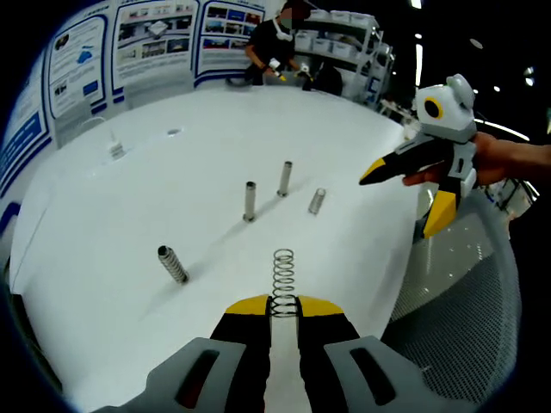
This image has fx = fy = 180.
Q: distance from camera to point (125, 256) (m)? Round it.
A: 0.17 meters
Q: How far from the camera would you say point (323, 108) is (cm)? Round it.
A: 82 centimeters
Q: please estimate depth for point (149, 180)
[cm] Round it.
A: 26 centimeters
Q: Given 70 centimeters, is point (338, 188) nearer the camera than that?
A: yes
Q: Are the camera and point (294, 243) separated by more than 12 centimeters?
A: yes
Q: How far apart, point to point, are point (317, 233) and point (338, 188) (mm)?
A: 126 millimeters
